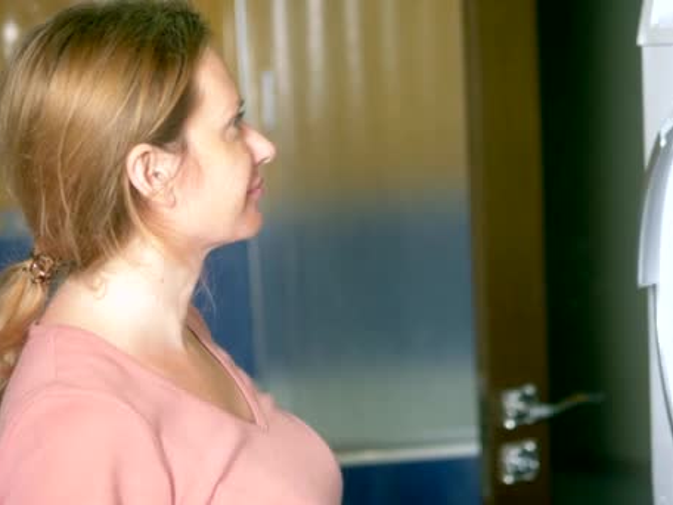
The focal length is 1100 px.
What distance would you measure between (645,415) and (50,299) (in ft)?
2.98

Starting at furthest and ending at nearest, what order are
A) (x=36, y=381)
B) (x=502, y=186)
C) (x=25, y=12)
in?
1. (x=25, y=12)
2. (x=502, y=186)
3. (x=36, y=381)

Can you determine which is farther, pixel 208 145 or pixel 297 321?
pixel 297 321

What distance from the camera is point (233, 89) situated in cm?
116

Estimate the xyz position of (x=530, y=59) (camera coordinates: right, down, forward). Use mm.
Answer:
(283, -281, 1593)

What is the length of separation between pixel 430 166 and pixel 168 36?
1638 millimetres

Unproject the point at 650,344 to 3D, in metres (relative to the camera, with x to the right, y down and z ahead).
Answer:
(0.41, 0.12, 1.43)

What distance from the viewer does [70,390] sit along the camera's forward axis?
3.33 feet

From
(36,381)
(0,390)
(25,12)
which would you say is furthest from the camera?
(25,12)

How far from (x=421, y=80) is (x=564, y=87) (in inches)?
33.7

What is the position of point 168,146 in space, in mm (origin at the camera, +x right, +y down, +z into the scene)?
(-167, -105, 1103)

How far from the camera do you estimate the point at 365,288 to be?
2726 mm

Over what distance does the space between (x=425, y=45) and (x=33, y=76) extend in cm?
168

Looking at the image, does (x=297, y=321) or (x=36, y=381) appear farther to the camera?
(x=297, y=321)

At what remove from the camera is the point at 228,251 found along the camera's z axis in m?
2.66

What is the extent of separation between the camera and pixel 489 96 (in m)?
1.60

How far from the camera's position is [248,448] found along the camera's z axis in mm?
1160

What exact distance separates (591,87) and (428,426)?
125cm

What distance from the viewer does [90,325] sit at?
112 centimetres

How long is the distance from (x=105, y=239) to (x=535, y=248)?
30.1 inches

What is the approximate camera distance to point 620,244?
5.68 feet

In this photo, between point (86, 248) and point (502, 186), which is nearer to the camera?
point (86, 248)

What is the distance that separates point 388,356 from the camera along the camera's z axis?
9.08 ft
